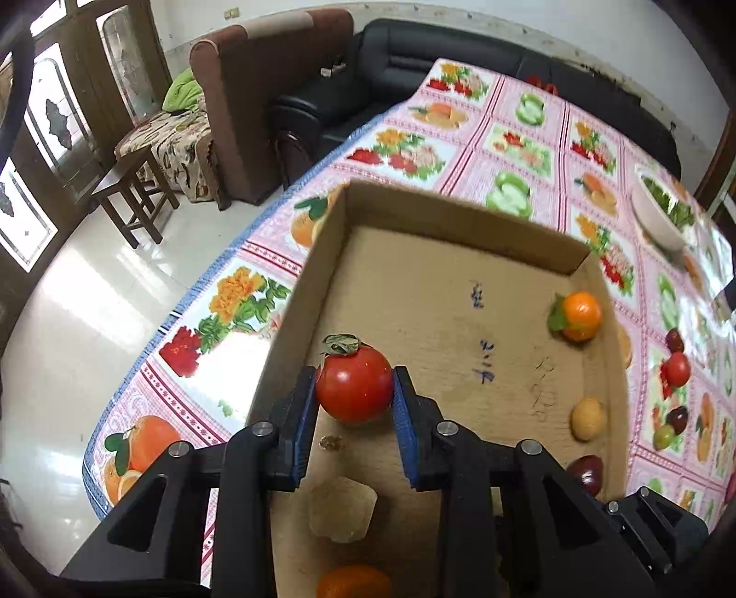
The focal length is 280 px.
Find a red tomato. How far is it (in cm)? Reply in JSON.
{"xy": [354, 388], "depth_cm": 9.9}
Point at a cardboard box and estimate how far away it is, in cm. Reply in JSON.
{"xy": [460, 216], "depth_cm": 18.3}
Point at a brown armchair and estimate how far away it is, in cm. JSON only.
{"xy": [257, 92], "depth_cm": 91.0}
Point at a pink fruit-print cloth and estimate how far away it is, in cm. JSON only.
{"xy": [529, 119], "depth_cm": 30.3}
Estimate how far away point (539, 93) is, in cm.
30.1
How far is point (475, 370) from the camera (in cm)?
15.2
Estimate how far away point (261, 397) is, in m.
0.115
